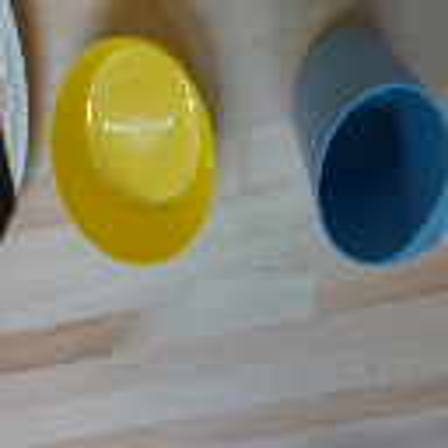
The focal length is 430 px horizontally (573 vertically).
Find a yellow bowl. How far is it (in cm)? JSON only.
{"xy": [134, 148], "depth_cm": 35.3}
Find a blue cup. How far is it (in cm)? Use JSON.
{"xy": [372, 141], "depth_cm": 34.8}
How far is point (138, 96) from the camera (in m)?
0.341
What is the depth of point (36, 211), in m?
0.371
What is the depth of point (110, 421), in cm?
45.2
